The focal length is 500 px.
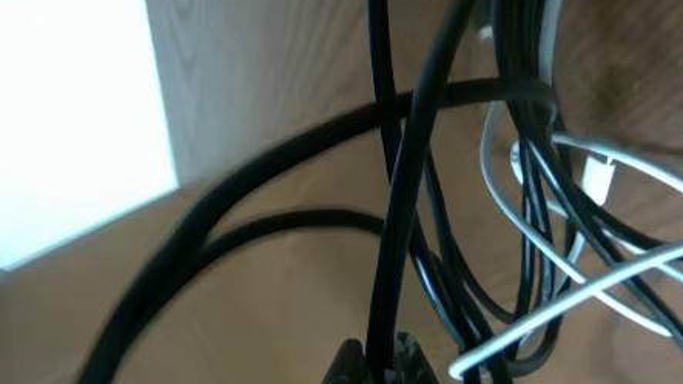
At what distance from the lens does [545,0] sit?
0.17m

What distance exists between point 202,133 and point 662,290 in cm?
60.7

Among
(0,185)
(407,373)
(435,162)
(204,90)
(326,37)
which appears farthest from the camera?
(0,185)

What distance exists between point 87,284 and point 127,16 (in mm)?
554

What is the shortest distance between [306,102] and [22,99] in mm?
483

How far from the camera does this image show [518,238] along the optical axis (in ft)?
0.85

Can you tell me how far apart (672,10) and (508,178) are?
10.9cm

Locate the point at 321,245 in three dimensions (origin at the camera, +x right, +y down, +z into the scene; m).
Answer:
(-0.019, 0.055, 0.510)

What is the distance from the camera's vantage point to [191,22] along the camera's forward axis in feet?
1.71

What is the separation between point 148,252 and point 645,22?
1005 mm

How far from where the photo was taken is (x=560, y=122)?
0.20 metres

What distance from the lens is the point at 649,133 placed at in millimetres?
174

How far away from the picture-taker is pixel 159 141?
91.1cm

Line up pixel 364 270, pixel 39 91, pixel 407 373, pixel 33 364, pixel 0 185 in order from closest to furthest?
pixel 407 373 < pixel 364 270 < pixel 39 91 < pixel 0 185 < pixel 33 364

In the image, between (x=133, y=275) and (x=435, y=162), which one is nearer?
(x=435, y=162)

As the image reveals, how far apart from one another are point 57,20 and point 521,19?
613mm

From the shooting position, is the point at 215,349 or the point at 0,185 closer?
the point at 0,185

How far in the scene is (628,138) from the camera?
0.596 ft

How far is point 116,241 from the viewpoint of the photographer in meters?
1.01

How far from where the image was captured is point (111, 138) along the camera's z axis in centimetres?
83.1

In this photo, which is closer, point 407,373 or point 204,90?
point 407,373

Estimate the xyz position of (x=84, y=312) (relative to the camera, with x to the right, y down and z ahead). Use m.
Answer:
(-0.481, 0.226, 0.953)

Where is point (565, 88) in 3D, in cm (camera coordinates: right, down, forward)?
(8.9, -4.1, 19.4)
